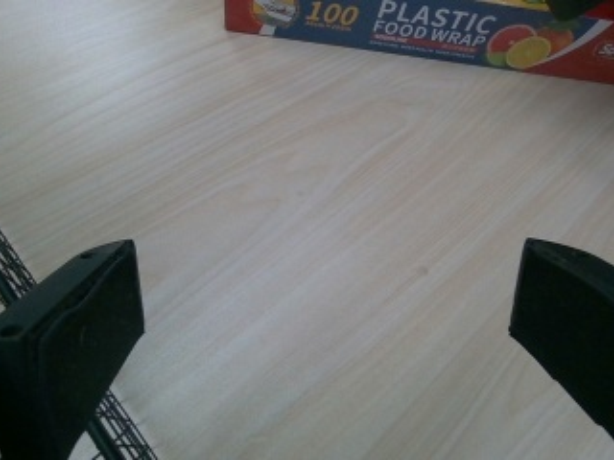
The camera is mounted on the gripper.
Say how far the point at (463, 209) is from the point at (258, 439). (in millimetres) 180mm
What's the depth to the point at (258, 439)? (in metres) 0.188m
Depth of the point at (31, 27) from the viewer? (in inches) 11.0in
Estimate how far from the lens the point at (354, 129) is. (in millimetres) 284mm
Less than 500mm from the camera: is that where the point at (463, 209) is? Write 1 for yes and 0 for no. 1
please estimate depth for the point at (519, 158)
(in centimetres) 29.4cm
